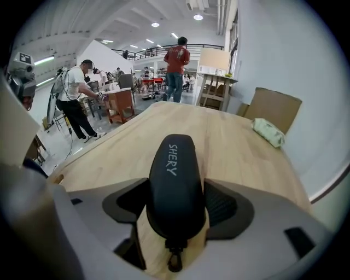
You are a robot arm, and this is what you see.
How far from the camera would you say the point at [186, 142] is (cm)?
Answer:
Around 13.7 centimetres.
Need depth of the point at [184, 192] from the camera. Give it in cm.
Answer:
The camera is 8.5 centimetres from the point at [184, 192].
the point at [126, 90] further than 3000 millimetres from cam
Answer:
No
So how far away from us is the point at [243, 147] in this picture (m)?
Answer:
The depth is 0.205 metres.
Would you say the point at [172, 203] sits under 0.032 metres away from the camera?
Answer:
No
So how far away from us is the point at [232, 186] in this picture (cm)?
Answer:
6.6 centimetres.
